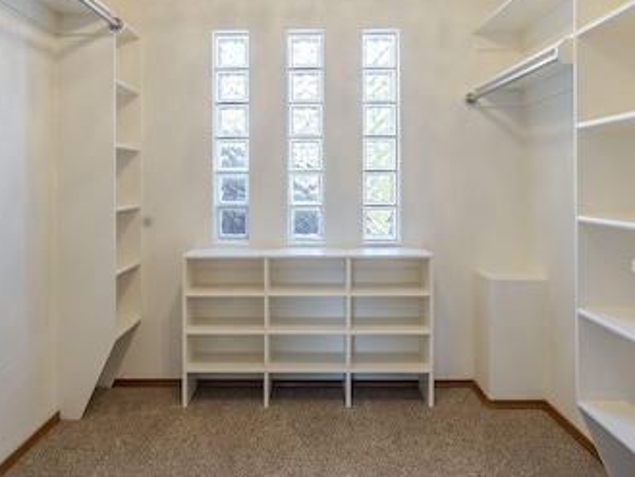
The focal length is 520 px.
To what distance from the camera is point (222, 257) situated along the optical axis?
9.97ft

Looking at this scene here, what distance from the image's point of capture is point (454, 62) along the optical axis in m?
3.17

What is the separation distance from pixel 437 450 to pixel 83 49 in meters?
2.73

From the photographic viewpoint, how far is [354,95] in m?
3.19

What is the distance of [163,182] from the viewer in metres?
3.20

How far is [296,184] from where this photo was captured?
3.28 metres

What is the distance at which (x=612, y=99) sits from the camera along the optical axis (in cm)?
190

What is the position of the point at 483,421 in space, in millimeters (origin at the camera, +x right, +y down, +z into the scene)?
(860, 941, 2903)

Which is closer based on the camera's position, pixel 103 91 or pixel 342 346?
pixel 103 91

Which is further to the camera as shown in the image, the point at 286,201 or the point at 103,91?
the point at 286,201

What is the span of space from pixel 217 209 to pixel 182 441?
1.31 meters

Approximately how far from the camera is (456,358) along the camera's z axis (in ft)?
10.9

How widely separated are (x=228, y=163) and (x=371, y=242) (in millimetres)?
1025

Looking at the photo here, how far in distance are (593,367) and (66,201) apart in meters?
2.57

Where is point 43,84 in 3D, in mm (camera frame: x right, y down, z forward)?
(-1424, -804, 2579)

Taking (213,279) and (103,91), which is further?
(213,279)

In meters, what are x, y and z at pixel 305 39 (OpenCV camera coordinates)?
(-0.08, -1.27, 3.20)

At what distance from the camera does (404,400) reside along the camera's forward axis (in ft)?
10.3

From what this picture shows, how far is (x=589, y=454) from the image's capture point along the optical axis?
2.58 metres

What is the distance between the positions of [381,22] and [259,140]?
41.3 inches

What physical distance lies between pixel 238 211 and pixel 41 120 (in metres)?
1.23
